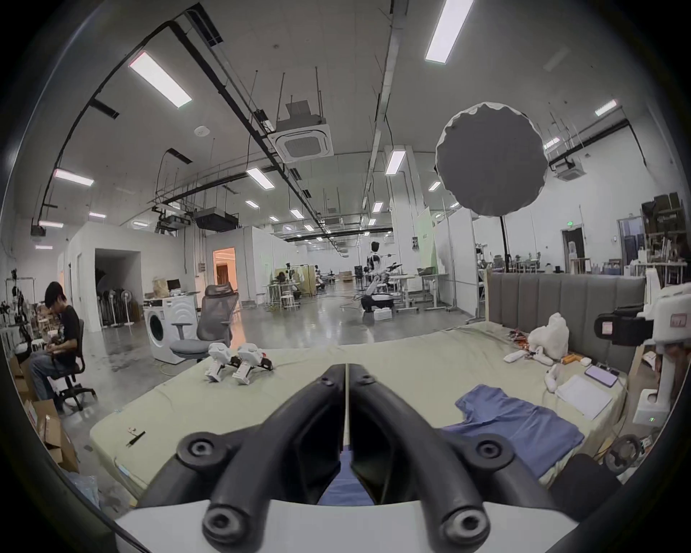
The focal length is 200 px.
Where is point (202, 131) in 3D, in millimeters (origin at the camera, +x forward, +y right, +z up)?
(2068, -2184, 2217)

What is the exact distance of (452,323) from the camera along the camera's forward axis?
2.781 metres

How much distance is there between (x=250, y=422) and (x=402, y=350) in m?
0.851

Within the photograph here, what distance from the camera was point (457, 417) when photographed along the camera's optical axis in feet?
1.530

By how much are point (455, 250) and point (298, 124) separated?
3500mm

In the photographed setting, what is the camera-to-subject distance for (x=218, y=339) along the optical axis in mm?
1700

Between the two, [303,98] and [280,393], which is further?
[303,98]

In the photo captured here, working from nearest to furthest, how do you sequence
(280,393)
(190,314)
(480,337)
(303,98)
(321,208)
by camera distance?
(280,393)
(480,337)
(190,314)
(303,98)
(321,208)

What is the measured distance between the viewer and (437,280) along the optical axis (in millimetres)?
4466

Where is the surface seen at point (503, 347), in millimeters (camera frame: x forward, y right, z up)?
(807, 812, -364)

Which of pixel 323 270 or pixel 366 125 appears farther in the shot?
pixel 323 270

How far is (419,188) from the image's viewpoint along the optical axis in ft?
19.845

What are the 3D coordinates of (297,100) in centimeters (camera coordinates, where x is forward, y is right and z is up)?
(363.0, -117.5, 426.1)

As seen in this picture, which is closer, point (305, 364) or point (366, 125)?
point (305, 364)

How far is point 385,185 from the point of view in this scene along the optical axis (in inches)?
268.76

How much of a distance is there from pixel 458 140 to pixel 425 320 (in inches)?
112.01

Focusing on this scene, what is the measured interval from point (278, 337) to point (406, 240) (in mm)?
4638

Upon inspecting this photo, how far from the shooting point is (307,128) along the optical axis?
8.827 ft

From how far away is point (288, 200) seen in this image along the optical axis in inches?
292.21

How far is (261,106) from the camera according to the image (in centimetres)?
351.9

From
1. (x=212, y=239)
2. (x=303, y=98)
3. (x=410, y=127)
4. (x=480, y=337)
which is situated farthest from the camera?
(x=212, y=239)

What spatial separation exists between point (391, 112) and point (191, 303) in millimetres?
5926

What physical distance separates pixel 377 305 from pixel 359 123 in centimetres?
491.1
